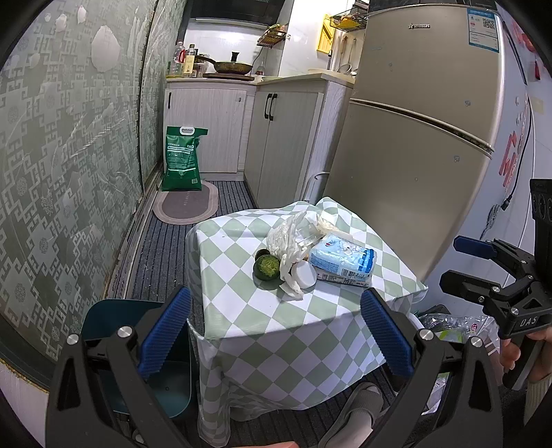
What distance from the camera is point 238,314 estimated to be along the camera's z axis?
0.600 feet

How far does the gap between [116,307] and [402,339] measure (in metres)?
0.451

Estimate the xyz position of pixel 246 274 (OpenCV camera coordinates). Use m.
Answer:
(-0.031, 0.052, 0.233)

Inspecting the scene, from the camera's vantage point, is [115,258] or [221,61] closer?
[115,258]

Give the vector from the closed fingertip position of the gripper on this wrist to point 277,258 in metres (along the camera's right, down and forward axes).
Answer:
(0.004, -0.001, 0.105)

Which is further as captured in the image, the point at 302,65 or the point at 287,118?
the point at 302,65

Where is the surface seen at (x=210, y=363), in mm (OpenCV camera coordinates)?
(-57, 122, 158)

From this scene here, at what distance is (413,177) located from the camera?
0.327m

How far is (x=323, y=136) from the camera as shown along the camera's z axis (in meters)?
0.573

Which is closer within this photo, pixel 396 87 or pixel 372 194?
pixel 396 87

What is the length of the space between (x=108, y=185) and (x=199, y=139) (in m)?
0.863

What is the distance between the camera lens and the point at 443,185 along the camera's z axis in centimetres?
26.4

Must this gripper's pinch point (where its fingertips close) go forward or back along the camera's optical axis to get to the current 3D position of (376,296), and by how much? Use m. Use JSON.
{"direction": "back", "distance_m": 0.035}

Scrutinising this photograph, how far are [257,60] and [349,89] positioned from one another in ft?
4.502

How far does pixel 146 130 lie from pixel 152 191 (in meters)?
0.353

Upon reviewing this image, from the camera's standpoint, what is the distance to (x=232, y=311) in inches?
7.27

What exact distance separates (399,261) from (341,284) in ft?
0.389

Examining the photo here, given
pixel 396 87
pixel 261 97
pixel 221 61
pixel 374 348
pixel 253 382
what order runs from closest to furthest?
pixel 253 382 → pixel 374 348 → pixel 396 87 → pixel 261 97 → pixel 221 61

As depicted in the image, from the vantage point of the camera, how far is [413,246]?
34.1cm

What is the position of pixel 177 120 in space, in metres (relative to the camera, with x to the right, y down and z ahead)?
(-0.614, -0.690, 1.128)

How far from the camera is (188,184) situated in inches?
49.37

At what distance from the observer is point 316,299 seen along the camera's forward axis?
8.34 inches

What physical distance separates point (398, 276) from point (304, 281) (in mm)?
148

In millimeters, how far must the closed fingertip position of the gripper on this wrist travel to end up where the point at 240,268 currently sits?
114

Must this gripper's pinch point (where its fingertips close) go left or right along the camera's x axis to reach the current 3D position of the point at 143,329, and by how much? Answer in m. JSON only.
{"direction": "left", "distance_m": 0.053}

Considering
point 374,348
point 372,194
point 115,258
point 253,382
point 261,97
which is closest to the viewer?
point 253,382

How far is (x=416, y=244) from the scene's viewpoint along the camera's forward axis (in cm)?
33.3
